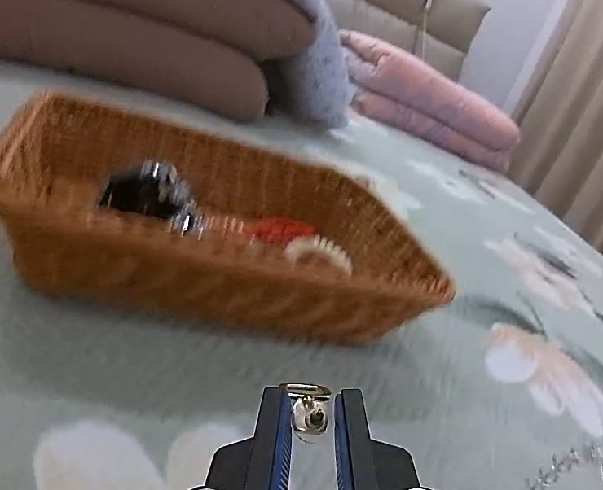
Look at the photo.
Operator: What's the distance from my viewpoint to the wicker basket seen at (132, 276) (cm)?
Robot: 24.6 centimeters
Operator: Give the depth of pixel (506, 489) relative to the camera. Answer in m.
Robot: 0.257 meters
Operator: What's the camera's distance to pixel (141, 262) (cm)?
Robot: 23.8 centimeters
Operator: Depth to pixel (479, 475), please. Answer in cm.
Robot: 26.1 centimeters
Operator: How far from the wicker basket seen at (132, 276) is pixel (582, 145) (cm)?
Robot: 217.9 centimeters
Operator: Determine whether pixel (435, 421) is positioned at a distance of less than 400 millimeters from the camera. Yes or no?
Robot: yes
